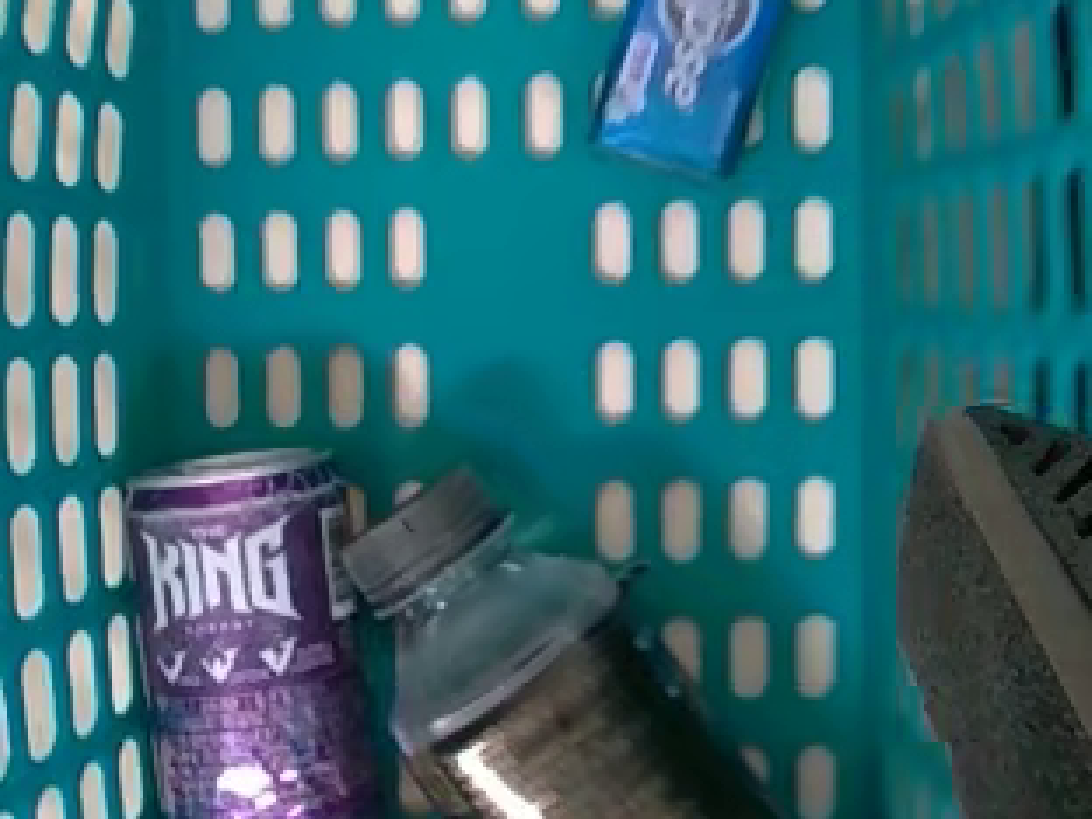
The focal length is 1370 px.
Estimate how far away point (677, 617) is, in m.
0.375
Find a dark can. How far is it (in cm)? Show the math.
Position in the image: (267, 750)
Endpoints: (158, 787), (380, 759)
Size in the image = sqrt((380 - 158)**2 + (787 - 759)**2) = 224 px
True size ~ 5.5 cm
Distance from the camera = focal length * true size / size in the image = 1370 * 5.5 / 224 = 33.6 cm
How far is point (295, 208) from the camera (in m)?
0.382
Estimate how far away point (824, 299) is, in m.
0.369
